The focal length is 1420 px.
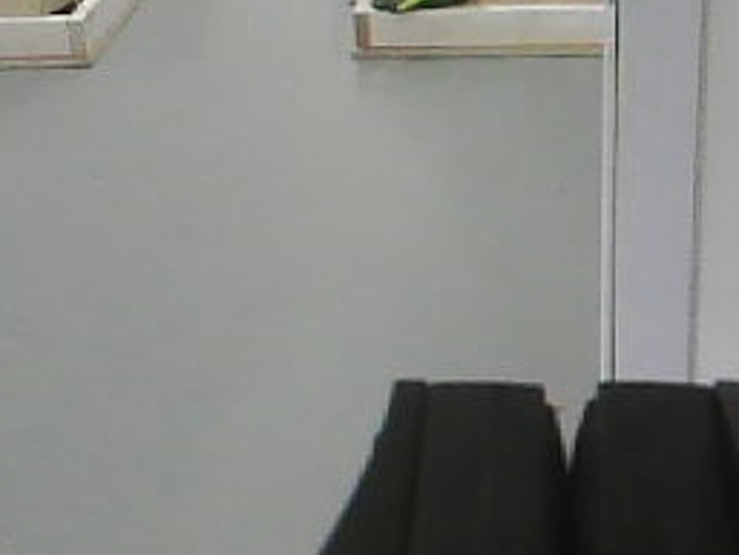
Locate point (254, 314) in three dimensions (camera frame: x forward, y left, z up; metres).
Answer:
(2.014, 0.154, -0.048)

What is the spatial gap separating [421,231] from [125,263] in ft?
1.415

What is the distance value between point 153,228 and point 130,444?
555mm

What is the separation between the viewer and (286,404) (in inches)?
71.75

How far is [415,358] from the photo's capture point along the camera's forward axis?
6.214ft

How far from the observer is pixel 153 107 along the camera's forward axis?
2691mm

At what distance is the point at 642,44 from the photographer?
0.501 m

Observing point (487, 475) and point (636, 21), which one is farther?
point (636, 21)

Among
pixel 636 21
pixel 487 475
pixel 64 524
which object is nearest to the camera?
pixel 487 475

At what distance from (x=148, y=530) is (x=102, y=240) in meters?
0.706

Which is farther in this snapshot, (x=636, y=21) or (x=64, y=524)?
(x=64, y=524)

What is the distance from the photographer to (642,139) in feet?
1.707

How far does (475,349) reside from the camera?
189.5 cm

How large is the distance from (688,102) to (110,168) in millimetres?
2030

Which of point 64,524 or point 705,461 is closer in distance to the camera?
point 705,461

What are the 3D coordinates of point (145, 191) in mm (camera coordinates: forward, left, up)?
(2378, 357, 144)

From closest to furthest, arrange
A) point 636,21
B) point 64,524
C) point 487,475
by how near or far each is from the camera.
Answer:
1. point 487,475
2. point 636,21
3. point 64,524

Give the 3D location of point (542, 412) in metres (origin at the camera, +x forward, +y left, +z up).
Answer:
(0.107, -0.013, -0.010)

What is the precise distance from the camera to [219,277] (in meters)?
2.114

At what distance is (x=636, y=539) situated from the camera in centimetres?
9.3

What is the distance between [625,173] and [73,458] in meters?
1.337

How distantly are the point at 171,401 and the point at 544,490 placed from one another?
70.03 inches

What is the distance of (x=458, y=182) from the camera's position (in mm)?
2320
